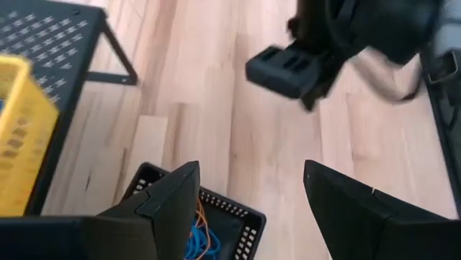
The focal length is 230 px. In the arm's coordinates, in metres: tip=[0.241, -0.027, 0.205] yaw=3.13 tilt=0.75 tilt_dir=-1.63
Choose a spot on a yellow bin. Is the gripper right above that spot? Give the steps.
Yellow bin: pixel (20, 137)
Spot straight below the gripper: (235, 206)
Gap right in the picture ≈ -0.146 m
Gap up in the picture ≈ 0.030 m
Picture right, in the arm's axes = (cos(yaw), sin(yaw)) = (cos(3.13), sin(3.13)) = (-1.000, 0.012)
Picture up, in the arm's axes = (-sin(yaw), cos(yaw)) = (-0.012, -1.000)
Move = gap right × picture right + gap up × picture up = -0.146 × (-1.000, 0.012) + 0.030 × (-0.012, -1.000) = (0.146, -0.032) m
New position = tip + move = (0.241, -0.027) + (0.146, -0.032) = (0.387, -0.059) m
Distance to move = √(0.146² + (-0.032)²) = 0.149 m
Lined up (within 0.02 m)? 0.149 ≥ 0.02, so no
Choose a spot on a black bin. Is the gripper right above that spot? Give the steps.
Black bin: pixel (215, 221)
Spot straight below the gripper: (235, 206)
Gap right in the picture ≈ -0.023 m
Gap up in the picture ≈ -0.014 m
Picture right, in the arm's axes = (cos(yaw), sin(yaw)) = (cos(3.13), sin(3.13)) = (-1.000, 0.012)
Picture up, in the arm's axes = (-sin(yaw), cos(yaw)) = (-0.012, -1.000)
Move = gap right × picture right + gap up × picture up = -0.023 × (-1.000, 0.012) + (-0.014) × (-0.012, -1.000) = (0.023, 0.014) m
New position = tip + move = (0.241, -0.027) + (0.023, 0.014) = (0.264, -0.013) m
Distance to move = √(0.023² + 0.014²) = 0.027 m
Lined up (within 0.02 m)? 0.027 ≥ 0.02, so no
